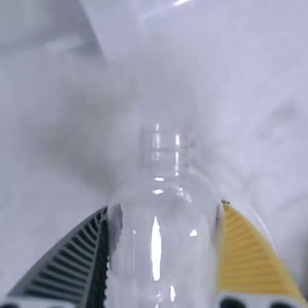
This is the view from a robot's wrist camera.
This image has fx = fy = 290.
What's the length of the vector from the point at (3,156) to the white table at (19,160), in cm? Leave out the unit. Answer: 0.7
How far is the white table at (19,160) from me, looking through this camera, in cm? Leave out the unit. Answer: 12.7
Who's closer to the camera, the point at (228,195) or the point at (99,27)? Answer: point at (99,27)
